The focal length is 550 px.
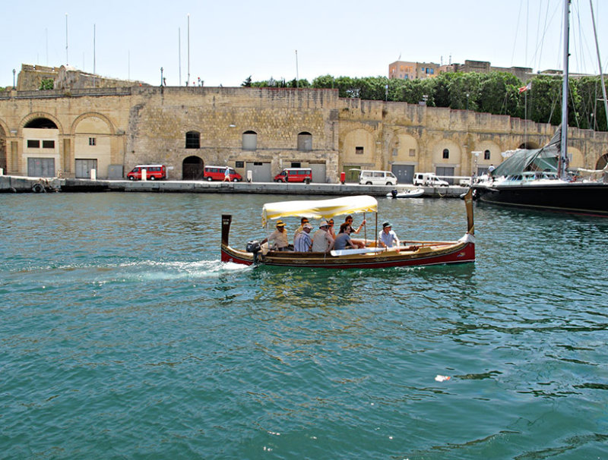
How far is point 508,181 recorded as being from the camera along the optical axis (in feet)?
116

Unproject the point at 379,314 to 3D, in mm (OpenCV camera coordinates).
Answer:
(1492, 1672, 10867)

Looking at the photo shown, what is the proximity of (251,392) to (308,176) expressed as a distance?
36317 millimetres

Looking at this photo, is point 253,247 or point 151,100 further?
point 151,100

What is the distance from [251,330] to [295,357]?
4.84 feet

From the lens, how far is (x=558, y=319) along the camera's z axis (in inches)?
421

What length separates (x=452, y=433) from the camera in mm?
6523

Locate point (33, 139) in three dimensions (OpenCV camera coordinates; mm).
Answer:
(-22233, -7453, 45188)

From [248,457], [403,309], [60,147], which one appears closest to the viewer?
[248,457]

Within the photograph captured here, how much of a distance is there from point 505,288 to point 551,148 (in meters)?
24.1

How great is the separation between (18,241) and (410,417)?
50.0 ft

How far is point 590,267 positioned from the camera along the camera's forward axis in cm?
1551

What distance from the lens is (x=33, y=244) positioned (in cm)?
1720

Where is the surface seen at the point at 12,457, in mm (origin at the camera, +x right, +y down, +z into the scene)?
(-3163, 2470, 5977)

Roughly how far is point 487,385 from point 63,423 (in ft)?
18.3

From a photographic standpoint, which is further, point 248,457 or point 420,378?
point 420,378

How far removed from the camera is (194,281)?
13.3 m

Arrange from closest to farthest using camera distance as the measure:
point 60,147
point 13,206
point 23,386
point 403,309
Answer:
point 23,386 → point 403,309 → point 13,206 → point 60,147

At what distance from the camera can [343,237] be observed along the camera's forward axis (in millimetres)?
14688

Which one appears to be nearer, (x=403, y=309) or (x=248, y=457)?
(x=248, y=457)

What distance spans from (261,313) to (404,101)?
48131mm

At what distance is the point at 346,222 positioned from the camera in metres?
14.9

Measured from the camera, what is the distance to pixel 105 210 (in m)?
27.4
